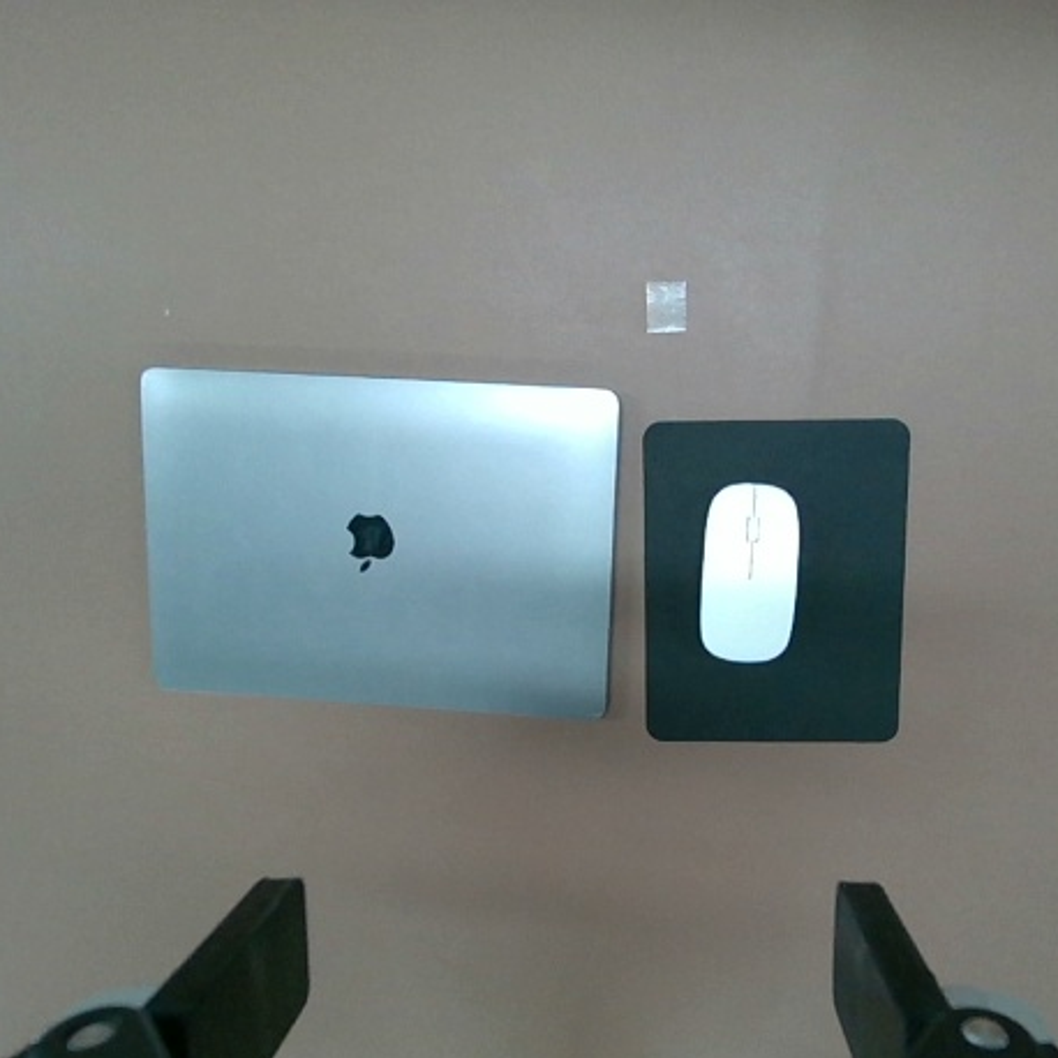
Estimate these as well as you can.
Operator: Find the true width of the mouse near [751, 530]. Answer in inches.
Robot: About 2.3 inches, judging by the image.
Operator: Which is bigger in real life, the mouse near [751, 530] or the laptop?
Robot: The laptop.
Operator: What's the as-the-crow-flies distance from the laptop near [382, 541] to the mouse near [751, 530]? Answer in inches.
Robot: 9.2 inches
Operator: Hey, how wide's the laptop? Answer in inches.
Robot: Around 8.2 inches, I'd say.
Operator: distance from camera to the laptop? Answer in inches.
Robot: The camera is 22.5 inches from the laptop.
